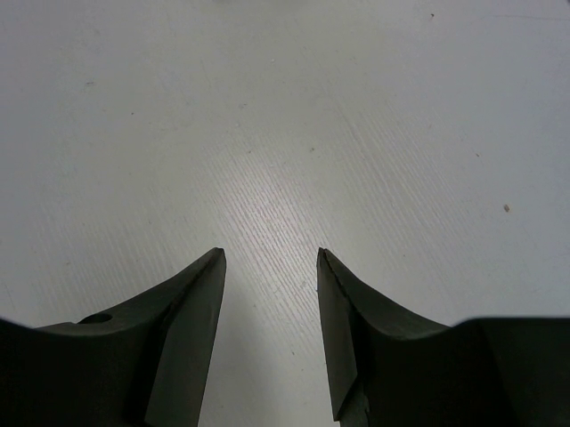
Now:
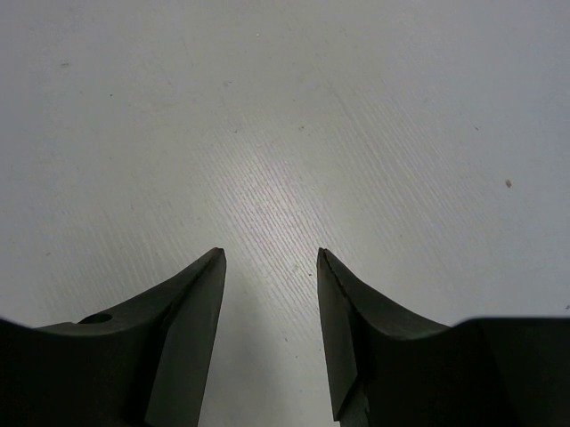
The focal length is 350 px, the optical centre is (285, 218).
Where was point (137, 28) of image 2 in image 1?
[159, 51]
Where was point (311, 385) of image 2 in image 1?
[315, 398]
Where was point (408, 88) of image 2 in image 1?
[413, 115]
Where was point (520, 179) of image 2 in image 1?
[518, 204]
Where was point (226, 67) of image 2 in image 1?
[242, 89]
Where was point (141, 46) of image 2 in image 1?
[162, 67]
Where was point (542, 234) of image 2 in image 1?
[538, 257]
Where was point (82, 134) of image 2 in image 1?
[103, 150]
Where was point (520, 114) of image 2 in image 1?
[518, 142]
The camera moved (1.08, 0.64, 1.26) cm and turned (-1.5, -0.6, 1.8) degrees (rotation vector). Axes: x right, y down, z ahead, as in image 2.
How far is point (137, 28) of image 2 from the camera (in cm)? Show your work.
Same point in image 1: (159, 51)
Lens distortion: small
Without the rotation = (159, 51) rotated by (1.5, 0.6, -1.8) degrees = (156, 44)
Shift in x = 156 - 137 = 19 px
Pixels from centre = 156 - 285 = -129 px
Depth = (focal length * move right - pixels from centre * move ahead) / shift = (350 * 1.08 - (-129) * 1.26) / 19 = (378 - (-162.54)) / 19 = 540.54 / 19 = 28.4 cm
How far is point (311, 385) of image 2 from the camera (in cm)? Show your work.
Same point in image 1: (315, 398)
Lens distortion: small
Without the rotation = (315, 398) rotated by (1.5, 0.6, -1.8) degrees = (324, 386)
Shift in x = 324 - 311 = 13 px
Pixels from centre = 324 - 285 = 39 px
Depth = (focal length * move right - pixels from centre * move ahead) / shift = (350 * 1.08 - 39 * 1.26) / 13 = (378 - 49.14) / 13 = 328.86 / 13 = 25.3 cm
